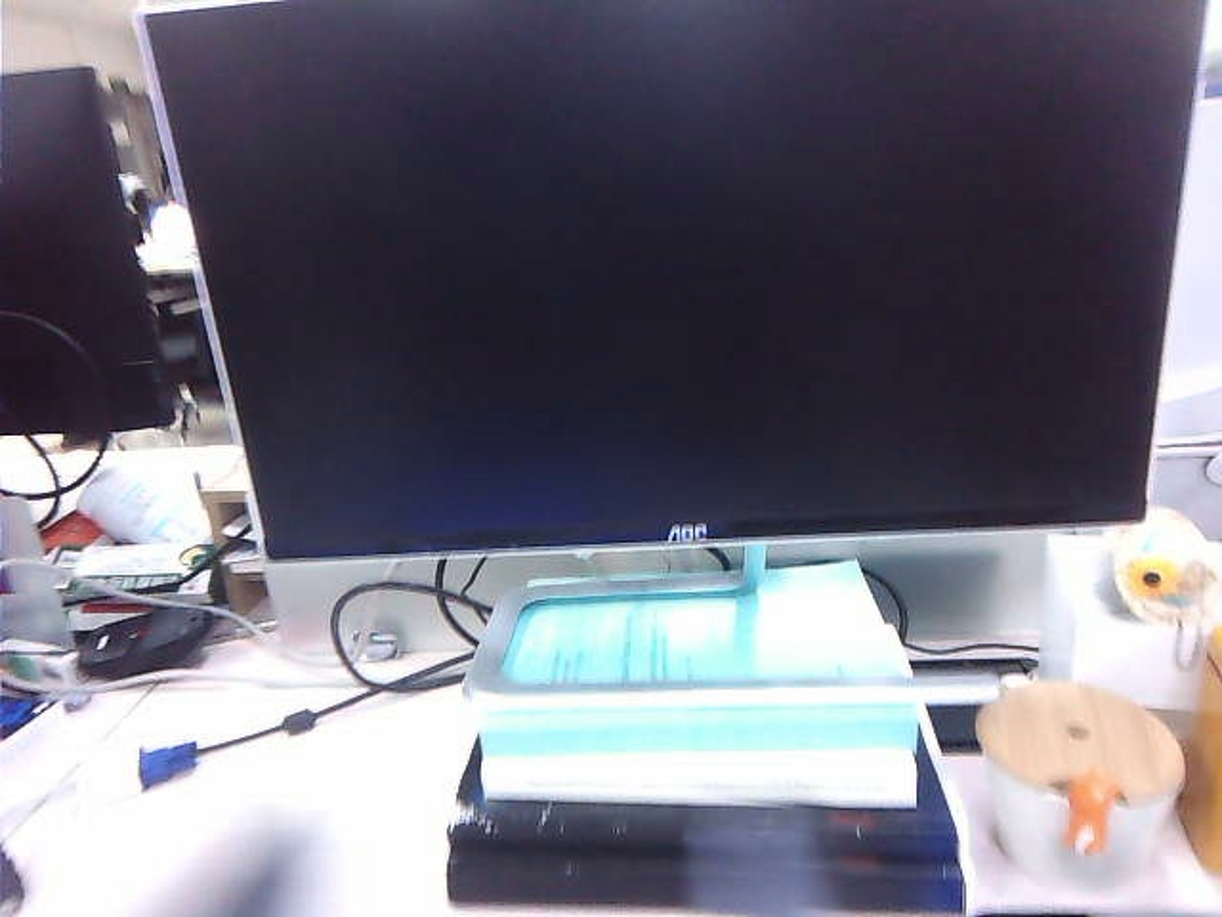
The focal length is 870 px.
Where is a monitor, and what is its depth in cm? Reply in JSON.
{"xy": [669, 270], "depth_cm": 47.1}
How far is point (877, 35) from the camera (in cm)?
42.3
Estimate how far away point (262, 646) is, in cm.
80.1
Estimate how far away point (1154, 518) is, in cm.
52.5
